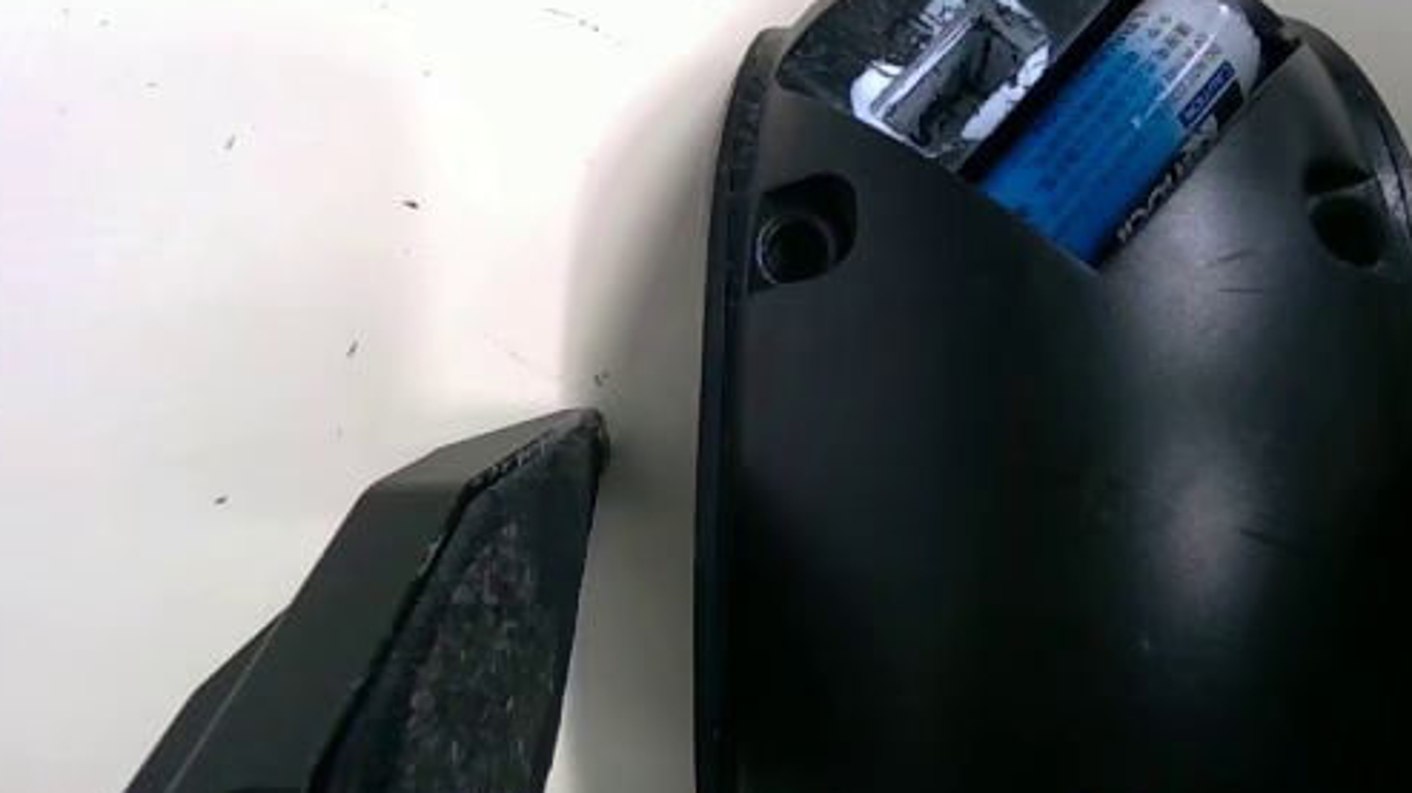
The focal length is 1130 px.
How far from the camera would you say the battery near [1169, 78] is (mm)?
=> 93 mm
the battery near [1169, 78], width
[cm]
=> 1.2 cm
